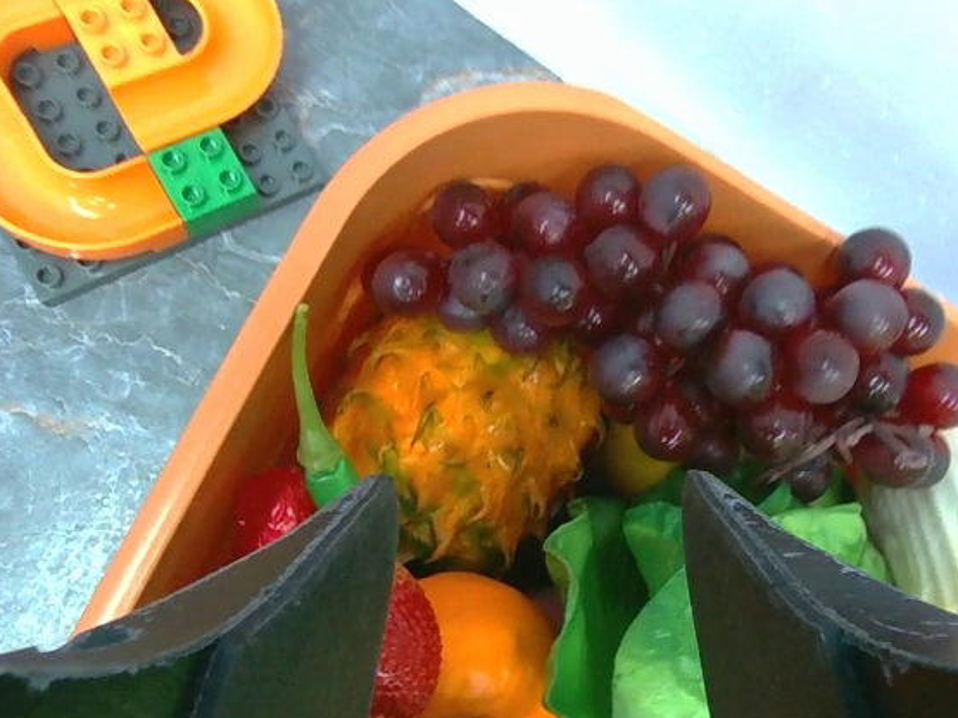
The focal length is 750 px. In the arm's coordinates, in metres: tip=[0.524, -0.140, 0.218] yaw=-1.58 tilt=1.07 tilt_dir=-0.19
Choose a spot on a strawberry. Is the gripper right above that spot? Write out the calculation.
Strawberry: at (409, 661)
Going straight down, the gripper lands at: (449, 505)
Error right in the picture: about -0.020 m
Error up in the picture: about -0.037 m
Picture right, in the arm's axes = (cos(yaw), sin(yaw)) = (cos(-1.58), sin(-1.58)) = (-0.009, -1.000)
Picture up, in the arm's axes = (-sin(yaw), cos(yaw)) = (1.000, -0.009)
Move = error right * picture right + error up * picture up = -0.020 * (-0.009, -1.000) + (-0.037) * (1.000, -0.009) = (-0.037, 0.020) m
Goal = tip + move = (0.524, -0.140) + (-0.037, 0.020) = (0.487, -0.120) m
Distance to move = sqrt((-0.037)^2 + 0.020^2) = 0.042 m
Lined up (within 0.02 m)? 0.042 >= 0.02, so no
